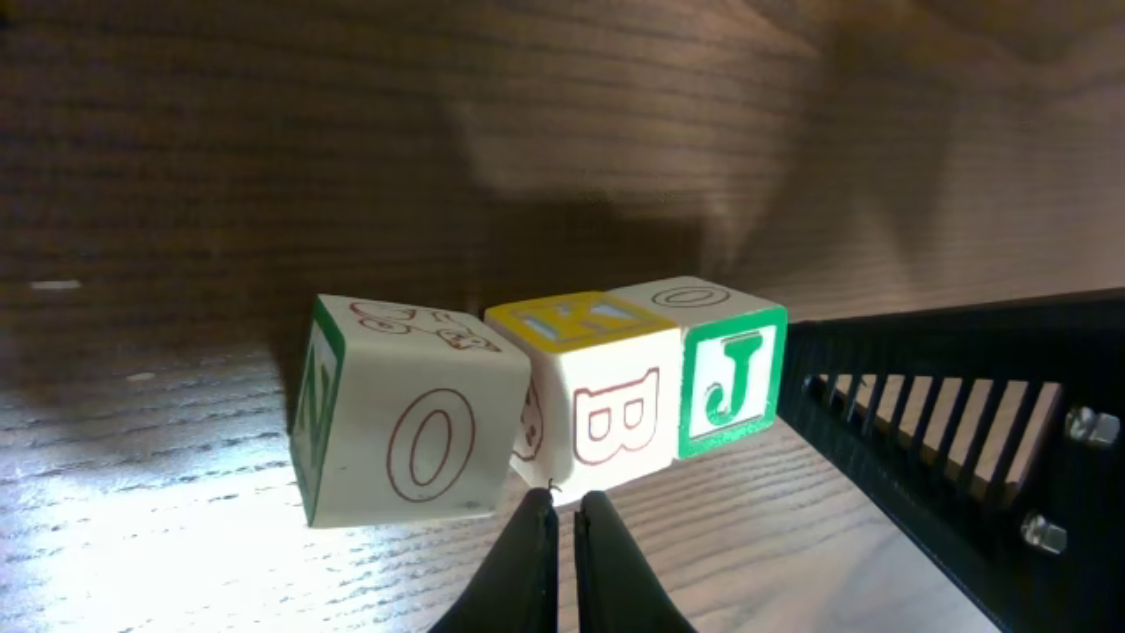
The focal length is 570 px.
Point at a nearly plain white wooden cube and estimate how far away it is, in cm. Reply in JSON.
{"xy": [595, 440], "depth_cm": 10.2}
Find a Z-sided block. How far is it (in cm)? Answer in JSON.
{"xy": [415, 378], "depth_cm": 8.3}
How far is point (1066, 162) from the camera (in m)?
0.243
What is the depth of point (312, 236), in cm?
10.0
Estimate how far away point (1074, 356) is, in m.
0.090
